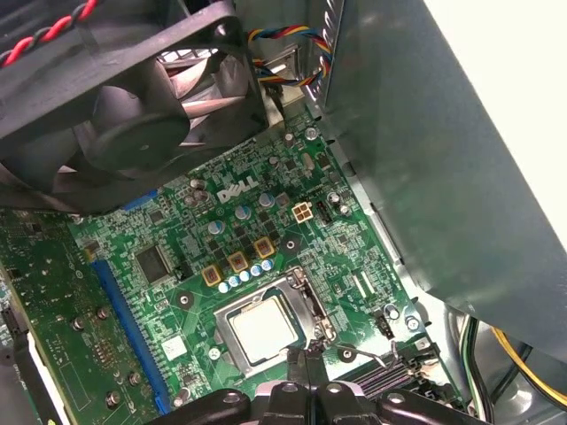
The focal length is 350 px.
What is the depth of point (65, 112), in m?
0.100
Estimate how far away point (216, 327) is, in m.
0.216
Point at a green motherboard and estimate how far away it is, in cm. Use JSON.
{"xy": [252, 257], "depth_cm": 21.8}
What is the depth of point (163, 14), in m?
0.082
